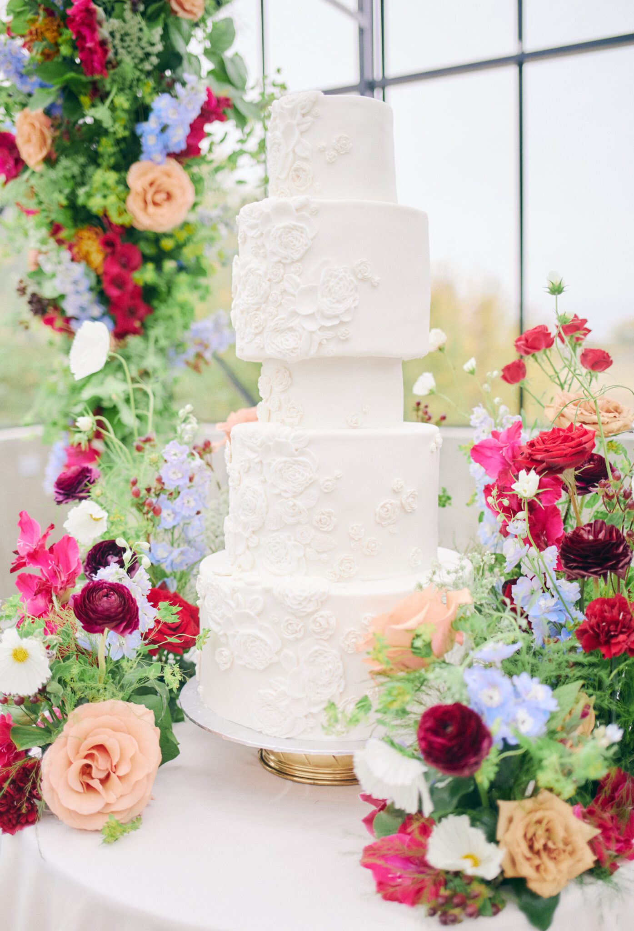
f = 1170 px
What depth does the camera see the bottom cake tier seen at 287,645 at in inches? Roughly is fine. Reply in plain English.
Around 48 inches.
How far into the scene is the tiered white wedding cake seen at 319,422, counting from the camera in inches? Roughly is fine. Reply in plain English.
About 50 inches.
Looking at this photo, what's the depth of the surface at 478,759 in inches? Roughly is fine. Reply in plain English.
It's 37 inches away.
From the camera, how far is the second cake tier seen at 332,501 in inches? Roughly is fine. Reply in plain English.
Depth: 48 inches.
